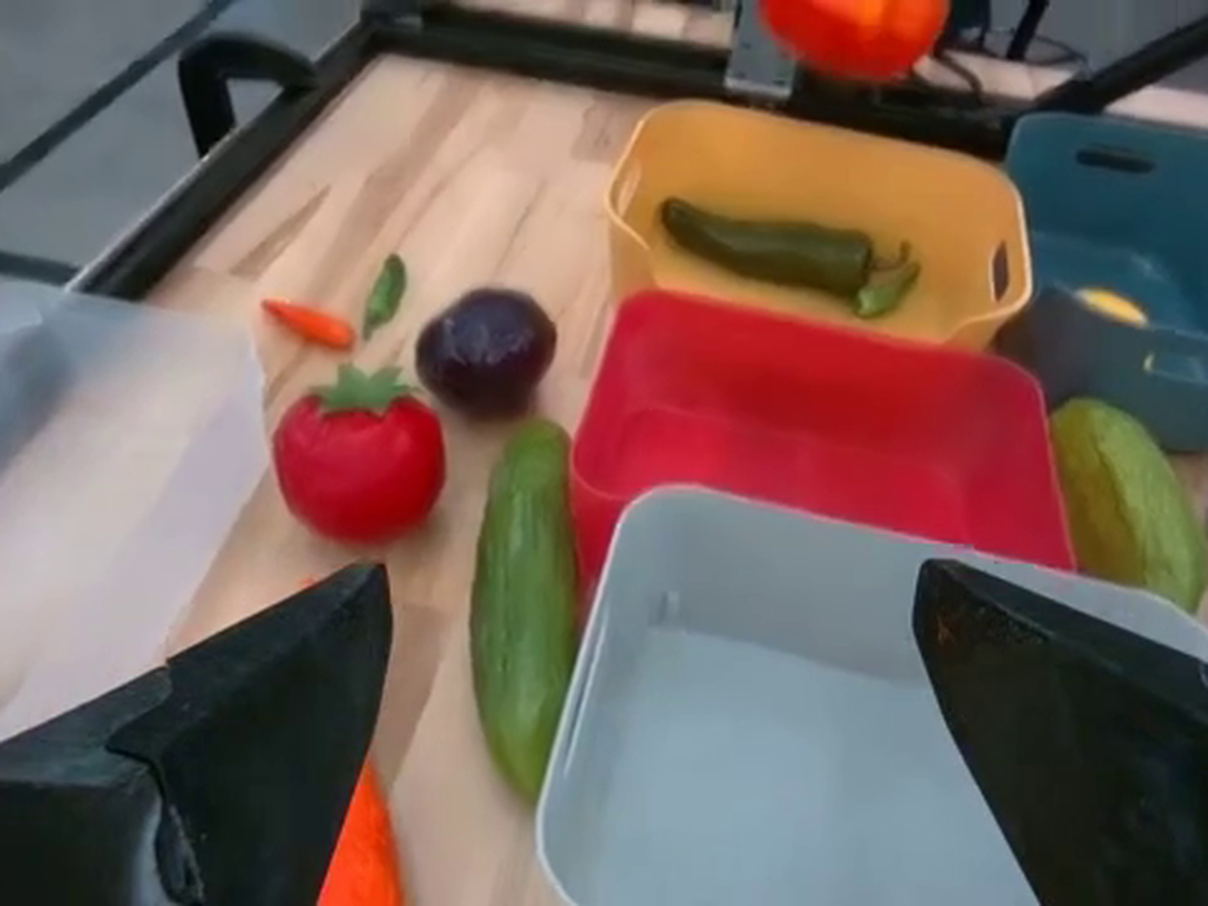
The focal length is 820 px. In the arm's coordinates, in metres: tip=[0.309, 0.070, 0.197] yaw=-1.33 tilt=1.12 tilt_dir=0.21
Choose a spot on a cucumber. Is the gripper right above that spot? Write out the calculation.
Cucumber: at (522, 605)
Where the gripper would land: below the image
Error right in the image ≈ -0.019 m
Error up in the image ≈ 0.104 m
Image right, in the arm's axes = (cos(yaw), sin(yaw)) = (cos(-1.33), sin(-1.33)) = (0.238, -0.971)
Image up, in the arm's axes = (-sin(yaw), cos(yaw)) = (0.971, 0.238)
Move = error right · image right + error up · image up = -0.019 · (0.238, -0.971) + 0.104 · (0.971, 0.238) = (0.096, 0.043) m
Target = tip + move = (0.309, 0.070) + (0.096, 0.043) = (0.405, 0.113) m
Length of the move = √(0.096² + 0.043²) = 0.105 m
Lined up (within 0.02 m)? 0.105 ≥ 0.02, so no
